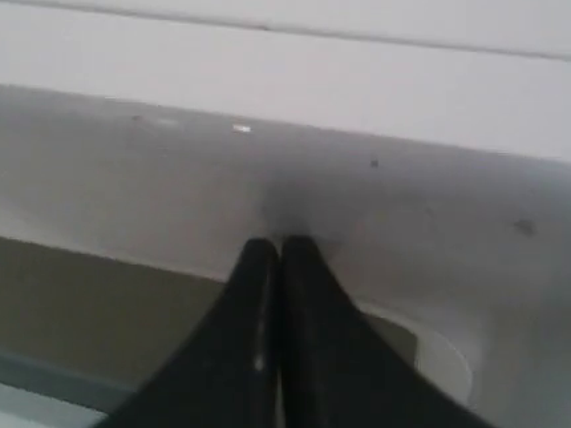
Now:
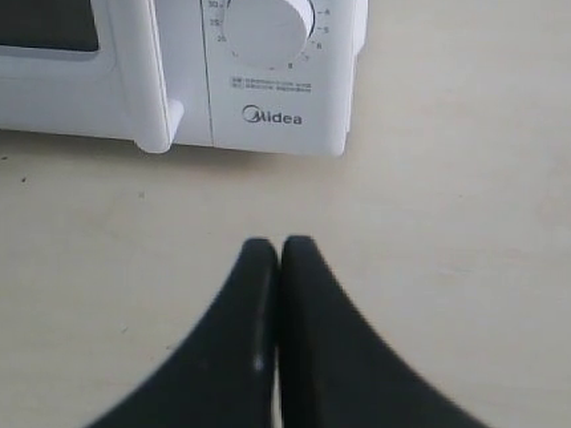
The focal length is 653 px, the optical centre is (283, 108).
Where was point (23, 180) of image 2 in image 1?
out of view
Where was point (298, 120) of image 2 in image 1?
out of view
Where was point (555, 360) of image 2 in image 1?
out of view
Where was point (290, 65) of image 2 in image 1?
out of view
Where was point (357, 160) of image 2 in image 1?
out of view
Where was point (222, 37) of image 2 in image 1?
out of view
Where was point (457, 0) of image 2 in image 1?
out of view
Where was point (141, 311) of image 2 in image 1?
out of view
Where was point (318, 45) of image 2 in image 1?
out of view
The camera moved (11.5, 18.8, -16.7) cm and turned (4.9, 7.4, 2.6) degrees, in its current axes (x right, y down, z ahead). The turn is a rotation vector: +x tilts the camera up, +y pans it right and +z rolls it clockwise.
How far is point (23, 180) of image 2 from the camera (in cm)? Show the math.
Match in image 1: out of view, so can't triangulate
Depth: about 40.7 cm
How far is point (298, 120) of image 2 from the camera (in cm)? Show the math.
Match in image 1: out of view, so can't triangulate
Depth: about 37.6 cm
